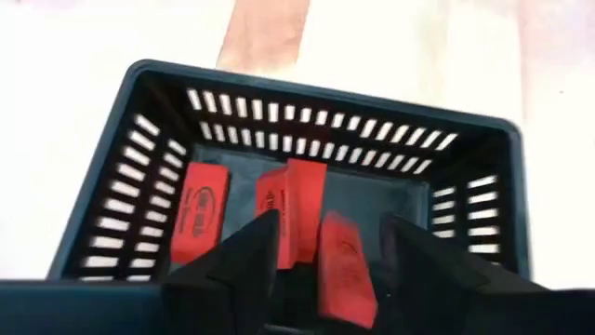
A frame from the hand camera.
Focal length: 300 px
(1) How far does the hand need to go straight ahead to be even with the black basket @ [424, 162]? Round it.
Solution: Roughly 5cm
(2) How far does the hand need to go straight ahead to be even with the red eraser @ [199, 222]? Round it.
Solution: Roughly 3cm
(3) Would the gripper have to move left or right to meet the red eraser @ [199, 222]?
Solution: Left
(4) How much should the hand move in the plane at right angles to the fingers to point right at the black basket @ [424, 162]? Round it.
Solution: Right 5cm, up 1cm
